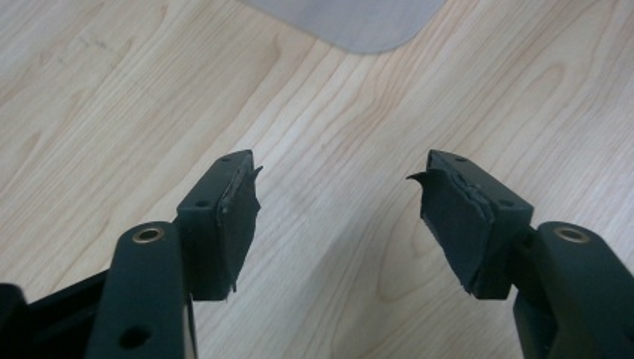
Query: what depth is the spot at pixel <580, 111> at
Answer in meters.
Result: Close to 0.132m.
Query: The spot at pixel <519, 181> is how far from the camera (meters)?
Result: Roughly 0.128m from the viewpoint.
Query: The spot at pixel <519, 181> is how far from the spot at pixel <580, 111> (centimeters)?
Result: That's roughly 4.0cm.
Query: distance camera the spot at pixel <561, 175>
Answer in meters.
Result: The spot at pixel <561, 175> sits about 0.125m away.
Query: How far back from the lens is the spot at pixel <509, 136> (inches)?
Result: I'd estimate 5.3in.
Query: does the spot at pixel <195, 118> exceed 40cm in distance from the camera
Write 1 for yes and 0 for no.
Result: 0
